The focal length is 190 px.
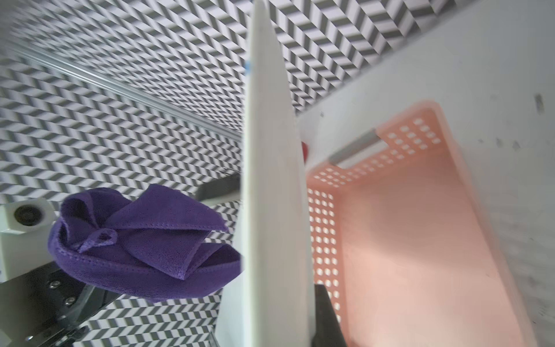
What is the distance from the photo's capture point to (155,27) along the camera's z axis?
0.410m

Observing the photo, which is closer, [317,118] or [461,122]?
[461,122]

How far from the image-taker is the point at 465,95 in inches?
9.50

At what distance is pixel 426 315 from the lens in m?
0.217

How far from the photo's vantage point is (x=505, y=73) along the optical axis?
0.711ft

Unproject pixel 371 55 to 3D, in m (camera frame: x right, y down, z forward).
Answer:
(0.160, -0.222, 0.372)

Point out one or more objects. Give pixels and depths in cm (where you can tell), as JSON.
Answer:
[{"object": "plate", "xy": [269, 180]}, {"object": "pink basket", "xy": [405, 240], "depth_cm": 25.1}, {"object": "bunched purple cloth", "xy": [144, 240]}]

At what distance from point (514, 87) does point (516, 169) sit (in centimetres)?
8.7

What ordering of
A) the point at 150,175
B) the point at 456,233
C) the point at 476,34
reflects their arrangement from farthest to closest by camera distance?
the point at 150,175 → the point at 476,34 → the point at 456,233

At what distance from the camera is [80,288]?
206mm

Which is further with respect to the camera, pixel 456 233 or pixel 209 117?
pixel 209 117

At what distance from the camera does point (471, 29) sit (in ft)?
0.840

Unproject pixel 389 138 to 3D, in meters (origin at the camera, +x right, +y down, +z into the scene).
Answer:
(0.123, -0.047, 0.234)

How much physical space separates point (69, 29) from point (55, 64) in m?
0.172

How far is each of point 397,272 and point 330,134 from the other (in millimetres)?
271

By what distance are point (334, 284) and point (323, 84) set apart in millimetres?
399

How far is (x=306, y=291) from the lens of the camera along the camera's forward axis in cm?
7.3

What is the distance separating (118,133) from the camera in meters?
0.626
